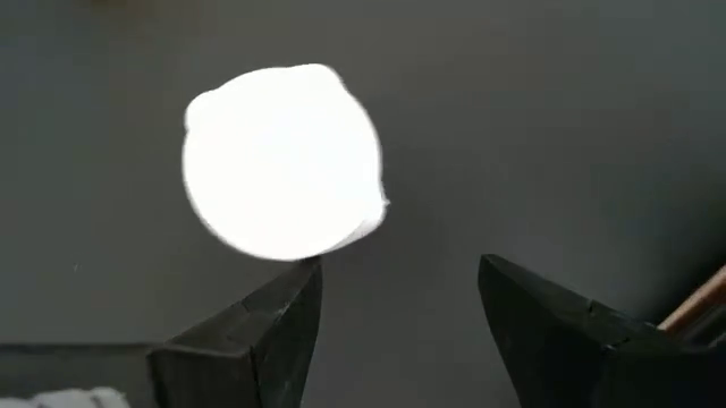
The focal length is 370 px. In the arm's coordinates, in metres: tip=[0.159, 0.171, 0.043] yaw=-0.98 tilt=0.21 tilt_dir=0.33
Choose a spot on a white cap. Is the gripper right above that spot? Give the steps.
White cap: pixel (284, 146)
Where the gripper would land: (382, 229)
Gap right in the picture ≈ -0.029 m
Gap up in the picture ≈ 0.035 m
Picture right, in the arm's axes = (cos(yaw), sin(yaw)) = (cos(-0.98), sin(-0.98)) = (0.557, -0.830)
Picture up, in the arm's axes = (-sin(yaw), cos(yaw)) = (0.830, 0.557)
Move = gap right × picture right + gap up × picture up = -0.029 × (0.557, -0.830) + 0.035 × (0.830, 0.557) = (0.013, 0.044) m
Target = tip + move = (0.159, 0.171) + (0.013, 0.044) = (0.172, 0.215) m
Length of the move = √(0.013² + 0.044²) = 0.046 m
Lined up (within 0.02 m)? 0.046 ≥ 0.02, so no
